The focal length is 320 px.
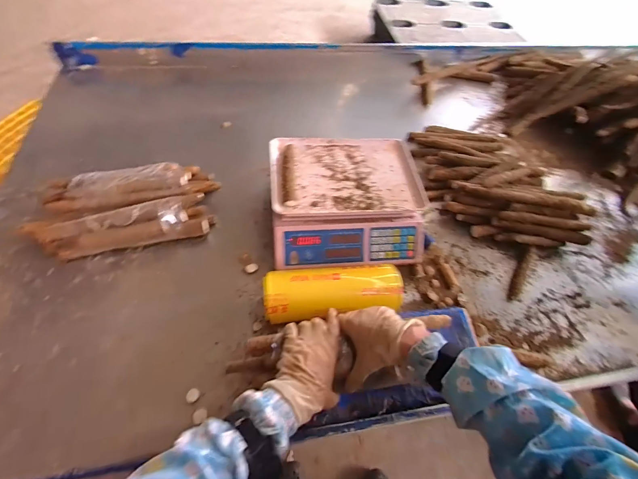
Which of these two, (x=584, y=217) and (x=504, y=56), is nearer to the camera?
(x=584, y=217)

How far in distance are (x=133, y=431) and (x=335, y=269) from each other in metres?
0.442

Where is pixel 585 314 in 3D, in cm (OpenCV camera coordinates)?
(62.5, 17.5, 75.6)

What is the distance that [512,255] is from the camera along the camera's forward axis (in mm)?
812

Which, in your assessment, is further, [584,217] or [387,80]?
[387,80]

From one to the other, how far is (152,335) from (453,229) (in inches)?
30.27

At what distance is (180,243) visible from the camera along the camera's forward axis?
29.65 inches

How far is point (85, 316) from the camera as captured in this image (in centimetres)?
64.3

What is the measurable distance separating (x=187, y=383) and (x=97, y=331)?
0.215 m

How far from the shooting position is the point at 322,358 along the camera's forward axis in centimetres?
46.2

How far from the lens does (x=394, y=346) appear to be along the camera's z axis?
0.445 m

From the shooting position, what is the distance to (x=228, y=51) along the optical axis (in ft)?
3.945

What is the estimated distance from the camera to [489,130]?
117.3 cm

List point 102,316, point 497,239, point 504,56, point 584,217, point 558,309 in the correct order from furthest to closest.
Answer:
point 504,56 > point 584,217 > point 497,239 > point 558,309 > point 102,316

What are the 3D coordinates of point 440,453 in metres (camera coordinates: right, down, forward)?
(0.457, 0.805, 1.216)

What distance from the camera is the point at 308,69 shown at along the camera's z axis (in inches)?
48.66

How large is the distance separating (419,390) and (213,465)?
0.363 meters

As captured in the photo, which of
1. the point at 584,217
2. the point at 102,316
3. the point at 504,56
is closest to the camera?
the point at 102,316

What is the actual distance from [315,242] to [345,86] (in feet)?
2.528

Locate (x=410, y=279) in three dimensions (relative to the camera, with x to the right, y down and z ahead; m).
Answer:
(0.216, 0.095, 0.763)

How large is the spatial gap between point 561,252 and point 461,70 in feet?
2.885

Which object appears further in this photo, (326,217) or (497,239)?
(497,239)

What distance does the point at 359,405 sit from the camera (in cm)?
52.3
